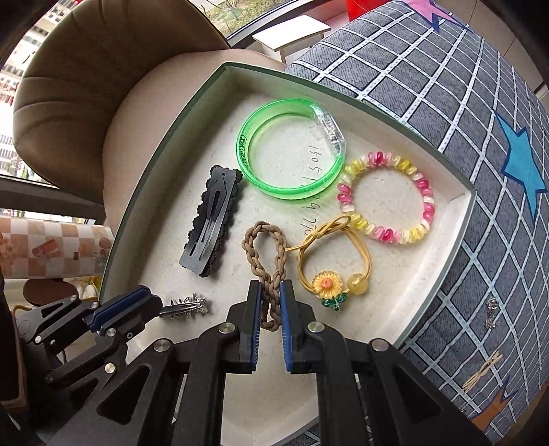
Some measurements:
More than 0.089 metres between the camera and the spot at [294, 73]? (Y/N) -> Y
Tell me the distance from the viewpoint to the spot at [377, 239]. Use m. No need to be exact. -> 0.13 metres
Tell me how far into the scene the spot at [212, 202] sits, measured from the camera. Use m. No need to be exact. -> 0.15 metres
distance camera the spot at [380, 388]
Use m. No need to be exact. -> 0.05 metres
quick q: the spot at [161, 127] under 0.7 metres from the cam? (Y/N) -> Y
